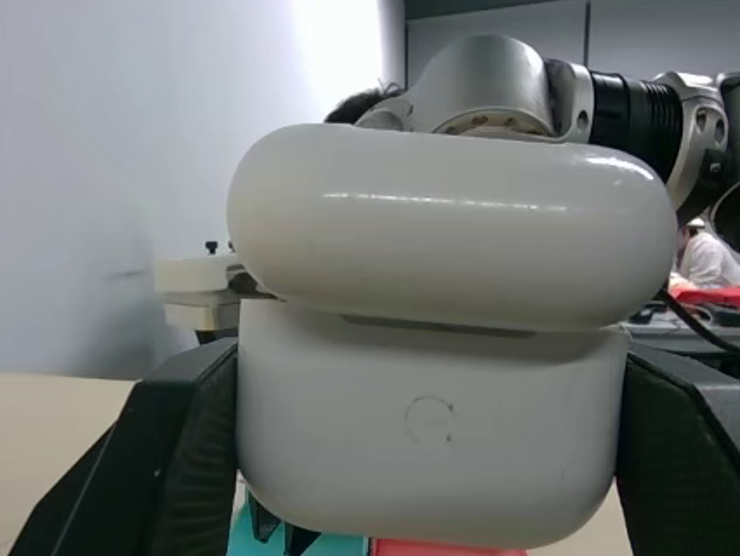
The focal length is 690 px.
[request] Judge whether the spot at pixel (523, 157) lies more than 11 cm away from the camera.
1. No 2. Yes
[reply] 1.
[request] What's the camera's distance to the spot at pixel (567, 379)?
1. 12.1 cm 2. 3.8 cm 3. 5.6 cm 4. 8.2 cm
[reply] 4.
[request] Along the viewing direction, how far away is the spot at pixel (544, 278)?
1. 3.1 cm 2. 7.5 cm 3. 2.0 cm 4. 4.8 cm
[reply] 2.
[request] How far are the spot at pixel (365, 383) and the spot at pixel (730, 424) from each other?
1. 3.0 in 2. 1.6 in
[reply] 2.
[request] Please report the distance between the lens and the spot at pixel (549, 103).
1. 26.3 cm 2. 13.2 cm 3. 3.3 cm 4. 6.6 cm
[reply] 1.
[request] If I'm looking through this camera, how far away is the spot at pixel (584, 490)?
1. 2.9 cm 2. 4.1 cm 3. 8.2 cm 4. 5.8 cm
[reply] 3.
